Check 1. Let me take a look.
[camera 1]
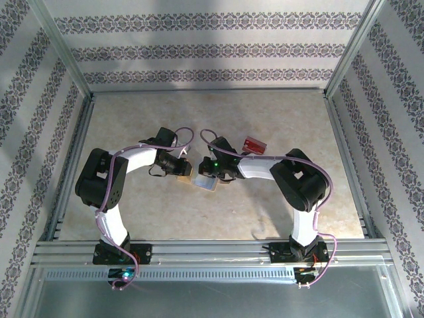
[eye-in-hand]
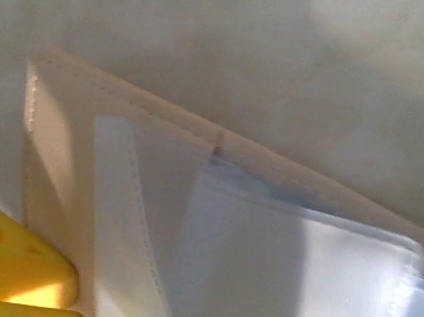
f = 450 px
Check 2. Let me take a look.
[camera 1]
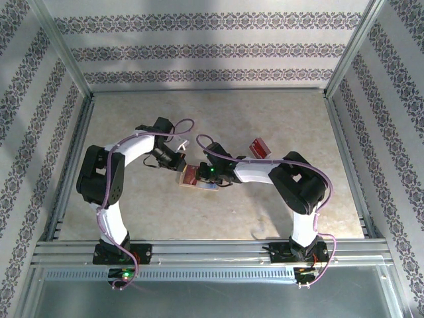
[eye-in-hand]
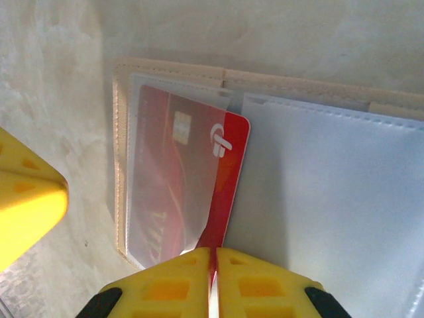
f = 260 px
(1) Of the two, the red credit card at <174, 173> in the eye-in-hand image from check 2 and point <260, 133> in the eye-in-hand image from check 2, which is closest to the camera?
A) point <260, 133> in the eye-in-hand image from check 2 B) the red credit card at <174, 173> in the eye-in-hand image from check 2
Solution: A) point <260, 133> in the eye-in-hand image from check 2
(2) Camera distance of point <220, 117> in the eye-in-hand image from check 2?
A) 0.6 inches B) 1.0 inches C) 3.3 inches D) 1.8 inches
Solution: C) 3.3 inches
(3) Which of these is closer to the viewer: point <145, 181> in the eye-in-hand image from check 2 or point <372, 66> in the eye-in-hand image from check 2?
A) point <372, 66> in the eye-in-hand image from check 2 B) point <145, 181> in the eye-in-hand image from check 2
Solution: A) point <372, 66> in the eye-in-hand image from check 2
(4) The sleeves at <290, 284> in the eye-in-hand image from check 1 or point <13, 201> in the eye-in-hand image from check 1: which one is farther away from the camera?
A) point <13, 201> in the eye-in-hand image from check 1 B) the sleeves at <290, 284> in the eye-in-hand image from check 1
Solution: A) point <13, 201> in the eye-in-hand image from check 1
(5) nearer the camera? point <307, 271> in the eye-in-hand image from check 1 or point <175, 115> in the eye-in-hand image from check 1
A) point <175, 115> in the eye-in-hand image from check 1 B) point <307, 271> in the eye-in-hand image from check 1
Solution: B) point <307, 271> in the eye-in-hand image from check 1
